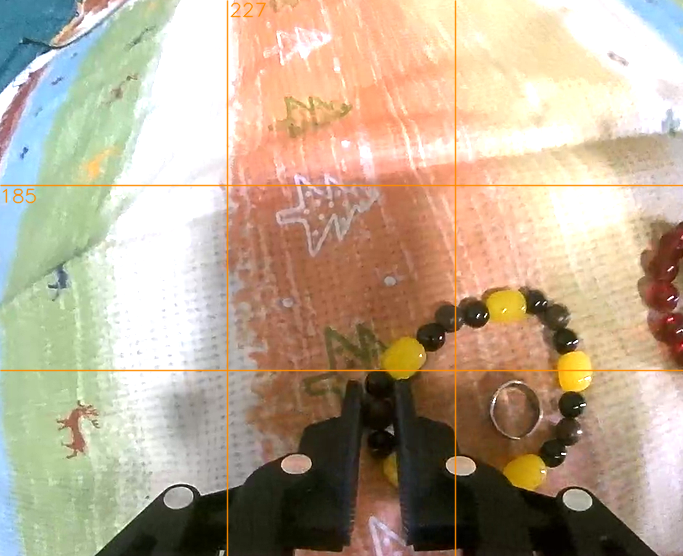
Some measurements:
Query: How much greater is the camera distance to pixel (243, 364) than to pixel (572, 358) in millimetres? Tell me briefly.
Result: Around 21 mm deeper.
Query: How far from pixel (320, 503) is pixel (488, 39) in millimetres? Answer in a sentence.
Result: They're about 237 mm apart.
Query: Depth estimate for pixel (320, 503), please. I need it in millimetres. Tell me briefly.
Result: Roughly 67 mm from the viewpoint.
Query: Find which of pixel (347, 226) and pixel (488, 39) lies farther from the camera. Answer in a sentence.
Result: Pixel (488, 39) is farther.
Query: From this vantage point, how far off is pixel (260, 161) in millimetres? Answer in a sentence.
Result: It's 166 mm away.
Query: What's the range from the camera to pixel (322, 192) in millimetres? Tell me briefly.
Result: 156 mm, roughly.
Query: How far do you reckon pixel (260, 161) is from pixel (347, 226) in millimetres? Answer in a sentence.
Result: It comes to 55 mm.
